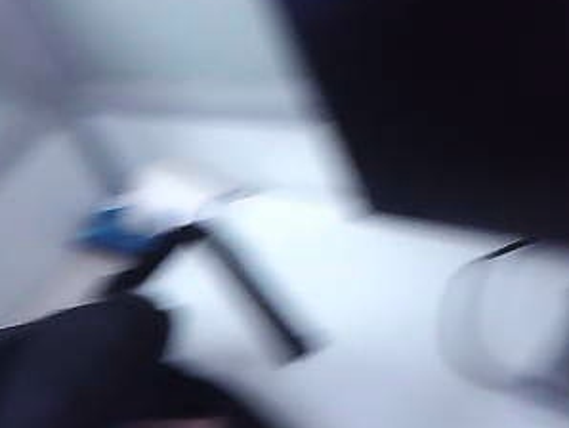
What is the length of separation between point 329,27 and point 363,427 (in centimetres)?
25.1

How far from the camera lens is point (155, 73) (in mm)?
841

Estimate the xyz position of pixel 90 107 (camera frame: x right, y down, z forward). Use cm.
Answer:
(-20.7, -11.3, 93.5)

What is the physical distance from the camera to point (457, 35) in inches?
16.44

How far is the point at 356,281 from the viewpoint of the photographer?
0.668 m

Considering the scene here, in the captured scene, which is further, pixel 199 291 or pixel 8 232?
pixel 8 232

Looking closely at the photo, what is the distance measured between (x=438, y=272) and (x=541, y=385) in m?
0.135

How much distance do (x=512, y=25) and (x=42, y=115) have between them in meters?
0.654

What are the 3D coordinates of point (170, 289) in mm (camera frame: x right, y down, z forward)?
(-100, 66, 760)

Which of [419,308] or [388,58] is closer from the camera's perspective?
[388,58]

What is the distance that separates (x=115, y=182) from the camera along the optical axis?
39.33 inches

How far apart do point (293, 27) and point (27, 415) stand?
0.262m

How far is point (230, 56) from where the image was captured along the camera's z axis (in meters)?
0.752

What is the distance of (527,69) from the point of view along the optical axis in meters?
0.405

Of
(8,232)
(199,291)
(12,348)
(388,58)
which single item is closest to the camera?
(388,58)

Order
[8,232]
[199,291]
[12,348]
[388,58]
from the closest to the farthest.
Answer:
[388,58] < [12,348] < [199,291] < [8,232]

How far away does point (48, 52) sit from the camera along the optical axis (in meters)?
0.909

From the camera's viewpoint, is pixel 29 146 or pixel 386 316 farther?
pixel 29 146

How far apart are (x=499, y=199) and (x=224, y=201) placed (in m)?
0.392

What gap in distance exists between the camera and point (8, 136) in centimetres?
91.4

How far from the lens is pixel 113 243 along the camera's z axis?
2.953 ft

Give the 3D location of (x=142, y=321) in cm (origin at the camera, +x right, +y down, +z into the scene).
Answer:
(-8.3, 6.2, 49.7)

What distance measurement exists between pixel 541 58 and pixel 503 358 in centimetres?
22.6
